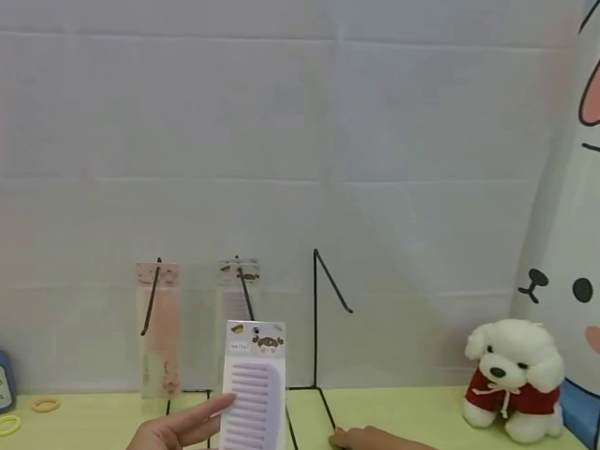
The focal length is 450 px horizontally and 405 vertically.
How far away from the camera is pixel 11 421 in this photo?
591mm

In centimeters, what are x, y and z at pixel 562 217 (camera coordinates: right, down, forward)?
(37.5, -0.9, 73.6)

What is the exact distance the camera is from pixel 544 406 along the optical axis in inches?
26.23

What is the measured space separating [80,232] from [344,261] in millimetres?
390

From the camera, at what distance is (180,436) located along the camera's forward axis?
37.9 cm

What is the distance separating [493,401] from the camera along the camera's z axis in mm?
681

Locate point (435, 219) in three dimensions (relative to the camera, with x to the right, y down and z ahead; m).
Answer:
(0.190, -0.006, 0.691)

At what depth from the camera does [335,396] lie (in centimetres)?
74.1

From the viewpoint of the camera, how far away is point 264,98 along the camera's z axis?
0.595m

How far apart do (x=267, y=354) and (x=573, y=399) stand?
0.519 m

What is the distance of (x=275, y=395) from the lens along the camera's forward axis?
41.1 cm

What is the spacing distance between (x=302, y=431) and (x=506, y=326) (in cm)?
33.1

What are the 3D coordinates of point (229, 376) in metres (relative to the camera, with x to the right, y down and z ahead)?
(-0.067, 0.164, 0.419)

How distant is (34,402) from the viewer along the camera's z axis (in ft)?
2.091

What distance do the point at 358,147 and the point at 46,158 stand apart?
16.70 inches

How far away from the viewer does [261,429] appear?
0.392 metres
